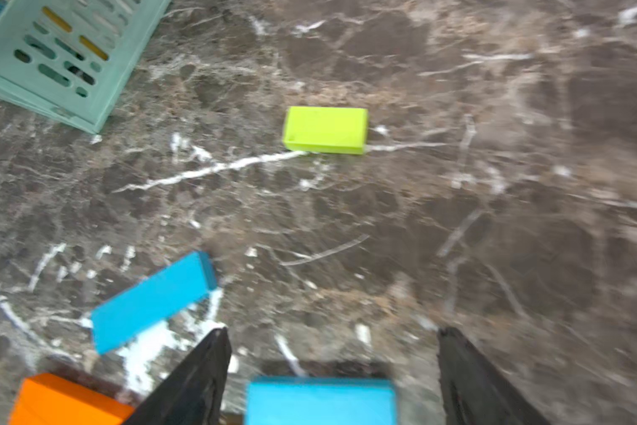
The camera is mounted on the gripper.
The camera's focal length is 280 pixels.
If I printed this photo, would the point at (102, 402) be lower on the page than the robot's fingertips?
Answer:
Yes.
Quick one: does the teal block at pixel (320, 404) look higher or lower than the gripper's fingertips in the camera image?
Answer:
Lower.
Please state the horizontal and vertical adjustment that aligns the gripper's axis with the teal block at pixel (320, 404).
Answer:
Left by 0.7 cm, down by 9.6 cm.
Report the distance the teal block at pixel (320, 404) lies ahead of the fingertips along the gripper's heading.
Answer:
3.2 cm.
